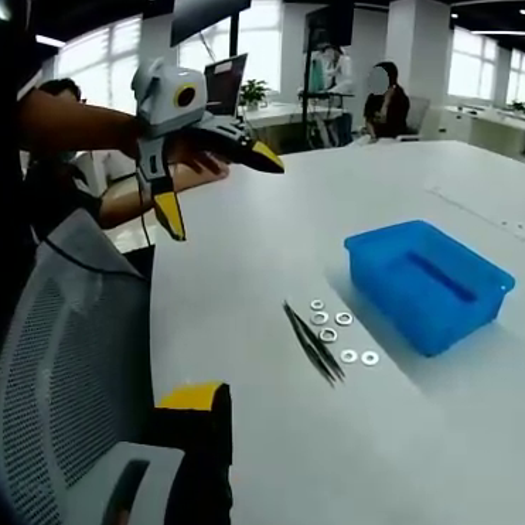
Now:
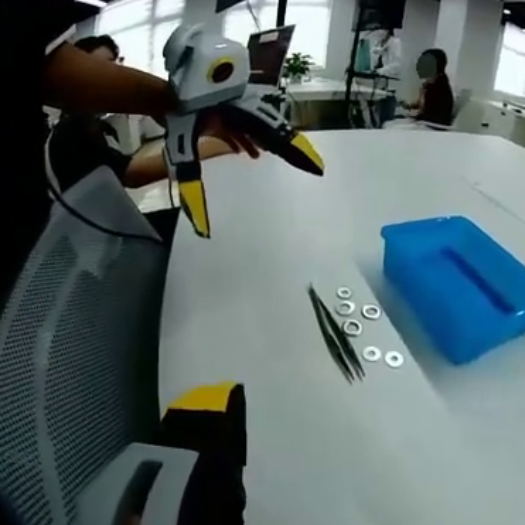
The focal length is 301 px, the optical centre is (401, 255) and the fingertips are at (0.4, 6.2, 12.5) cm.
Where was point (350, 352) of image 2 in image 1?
[329, 357]
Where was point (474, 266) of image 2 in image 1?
[437, 266]
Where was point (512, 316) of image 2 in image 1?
[478, 306]
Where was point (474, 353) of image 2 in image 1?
[445, 344]
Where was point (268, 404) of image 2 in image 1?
[256, 411]
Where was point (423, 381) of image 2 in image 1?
[400, 375]
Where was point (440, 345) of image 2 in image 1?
[412, 341]
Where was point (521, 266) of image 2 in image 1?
[481, 259]
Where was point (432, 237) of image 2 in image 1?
[394, 243]
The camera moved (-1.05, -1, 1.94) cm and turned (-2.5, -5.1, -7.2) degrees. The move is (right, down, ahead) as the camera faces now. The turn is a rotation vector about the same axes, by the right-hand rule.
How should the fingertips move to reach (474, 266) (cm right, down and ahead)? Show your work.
Same point in image 1: (437, 266)
Lens distortion: too large to triangulate
Depth ≈ 36.9 cm
Right of the camera ≈ 9.1 cm
Down from the camera ≈ 1.4 cm
From the fingertips = (right, down, depth) - fingertips = (9.1, 1.4, 36.9) - (0.4, 6.2, 12.5) = (8.7, -4.8, 24.4) cm
Between the fingers? no
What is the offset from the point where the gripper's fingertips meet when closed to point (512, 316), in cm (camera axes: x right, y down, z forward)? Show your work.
Same point in image 1: (478, 306)
Lens distortion: too large to triangulate
Depth ≈ 23.8 cm
Right of the camera ≈ 9.4 cm
Down from the camera ≈ 5.1 cm
From the fingertips = (right, down, depth) - fingertips = (9.4, 5.1, 23.8) - (0.4, 6.2, 12.5) = (9.0, -1.1, 11.3) cm
Between the fingers? no
